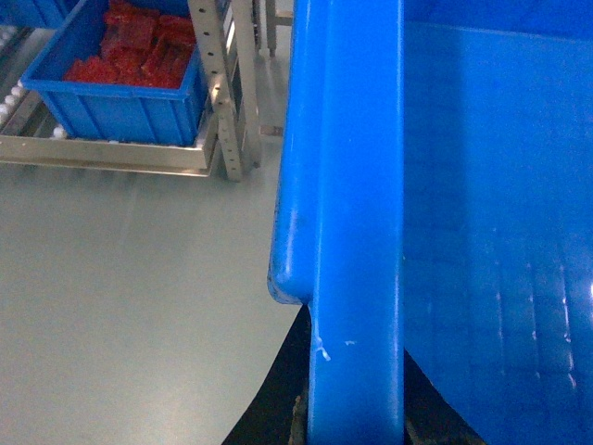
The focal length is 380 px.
Comparing how far the surface at (378, 409) and the steel roller shelf located at (112, 153) are from the camera, the nearer is the surface at (378, 409).
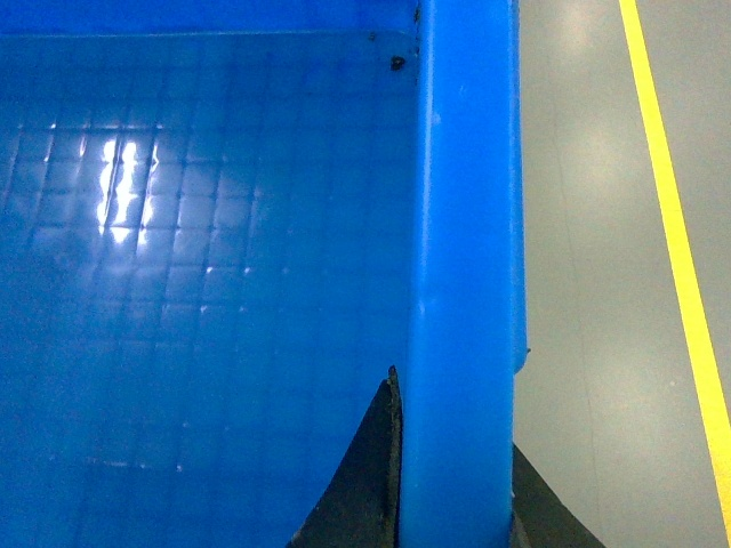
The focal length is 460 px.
Comparing how far the surface at (468, 146) and the surface at (329, 130) are from the camera, the nearer is the surface at (468, 146).
